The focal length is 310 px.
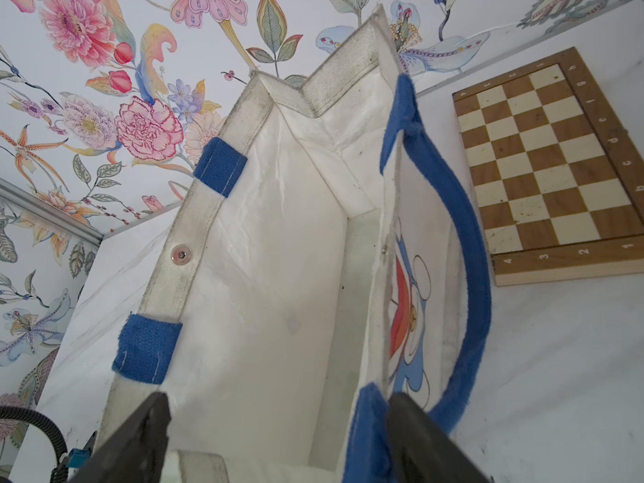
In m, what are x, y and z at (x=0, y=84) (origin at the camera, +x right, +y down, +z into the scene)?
(-0.594, -0.271, 0.477)

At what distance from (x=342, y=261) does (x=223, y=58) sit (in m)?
0.360

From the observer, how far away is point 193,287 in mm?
220

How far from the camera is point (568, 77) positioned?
1.197ft

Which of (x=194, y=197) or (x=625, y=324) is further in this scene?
(x=625, y=324)

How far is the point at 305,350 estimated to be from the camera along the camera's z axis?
0.316 meters

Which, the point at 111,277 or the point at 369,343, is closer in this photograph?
the point at 369,343

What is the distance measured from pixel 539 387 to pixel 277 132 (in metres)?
0.299

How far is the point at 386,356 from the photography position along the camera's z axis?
0.125 metres

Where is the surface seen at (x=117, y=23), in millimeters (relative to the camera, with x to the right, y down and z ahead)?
(-313, -310, 421)

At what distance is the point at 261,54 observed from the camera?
1.550 ft

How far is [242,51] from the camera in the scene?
1.535 ft

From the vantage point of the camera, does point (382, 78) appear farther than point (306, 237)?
No

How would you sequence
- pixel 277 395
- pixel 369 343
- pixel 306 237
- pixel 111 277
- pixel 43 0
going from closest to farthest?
pixel 369 343, pixel 277 395, pixel 306 237, pixel 43 0, pixel 111 277

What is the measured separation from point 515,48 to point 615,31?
10.5 centimetres

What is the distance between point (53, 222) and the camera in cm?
73.7

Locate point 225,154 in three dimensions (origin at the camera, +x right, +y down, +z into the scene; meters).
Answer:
(-0.080, -0.066, 0.242)

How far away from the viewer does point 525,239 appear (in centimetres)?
31.3

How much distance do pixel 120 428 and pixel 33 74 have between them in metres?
0.687

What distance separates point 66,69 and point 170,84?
18.3cm

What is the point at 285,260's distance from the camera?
0.983 ft

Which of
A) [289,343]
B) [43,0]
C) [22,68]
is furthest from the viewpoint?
[22,68]

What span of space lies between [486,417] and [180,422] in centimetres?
25.5
